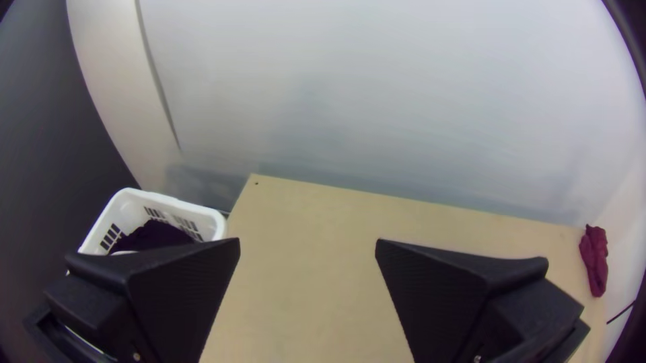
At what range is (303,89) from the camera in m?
0.480

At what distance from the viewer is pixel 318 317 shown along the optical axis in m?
0.312

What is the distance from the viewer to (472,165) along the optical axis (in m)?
0.487

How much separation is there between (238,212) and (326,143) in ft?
0.888

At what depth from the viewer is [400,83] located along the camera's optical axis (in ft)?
1.352

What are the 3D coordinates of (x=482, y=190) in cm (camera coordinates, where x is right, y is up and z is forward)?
(50.1, -1.3, 52.5)

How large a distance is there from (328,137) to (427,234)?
31.9 centimetres

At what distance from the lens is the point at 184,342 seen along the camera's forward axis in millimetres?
55

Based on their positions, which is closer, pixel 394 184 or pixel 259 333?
pixel 259 333

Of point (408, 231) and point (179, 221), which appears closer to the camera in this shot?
point (408, 231)

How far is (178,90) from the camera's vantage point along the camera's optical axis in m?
0.558

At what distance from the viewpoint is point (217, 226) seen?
425 millimetres

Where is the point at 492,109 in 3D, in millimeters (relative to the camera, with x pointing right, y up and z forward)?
(415, 170, 372)

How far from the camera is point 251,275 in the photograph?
0.361 metres

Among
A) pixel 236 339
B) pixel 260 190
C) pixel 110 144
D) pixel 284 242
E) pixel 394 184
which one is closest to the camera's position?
pixel 236 339

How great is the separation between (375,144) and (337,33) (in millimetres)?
271

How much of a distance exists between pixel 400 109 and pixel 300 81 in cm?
22.5

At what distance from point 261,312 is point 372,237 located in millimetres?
234

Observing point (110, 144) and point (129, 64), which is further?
point (110, 144)

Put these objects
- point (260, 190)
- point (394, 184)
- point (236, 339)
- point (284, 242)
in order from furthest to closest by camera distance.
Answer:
1. point (394, 184)
2. point (260, 190)
3. point (284, 242)
4. point (236, 339)

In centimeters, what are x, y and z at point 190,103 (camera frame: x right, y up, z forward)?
(-33.8, 24.1, 58.3)

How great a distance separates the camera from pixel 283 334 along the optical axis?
0.294 metres
